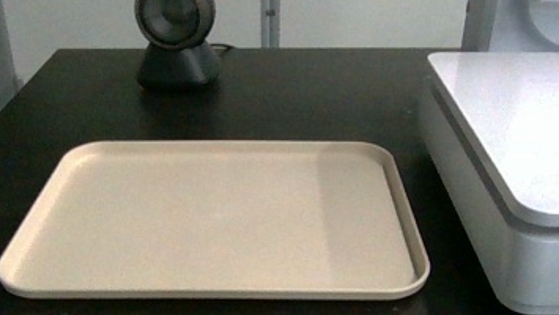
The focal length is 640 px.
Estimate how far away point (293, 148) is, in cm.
60.2
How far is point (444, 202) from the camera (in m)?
0.534
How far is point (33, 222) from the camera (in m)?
0.494
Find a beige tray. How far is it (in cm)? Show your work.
Position in the image: (221, 218)
Edge pixels: (24, 220), (413, 220)
Size in pixels = 413 - 24 = 389 px
Real size ≈ 30.3 cm
Distance = focal length · real size / size in pixels = 640 · 30.3 / 389 = 49.9 cm
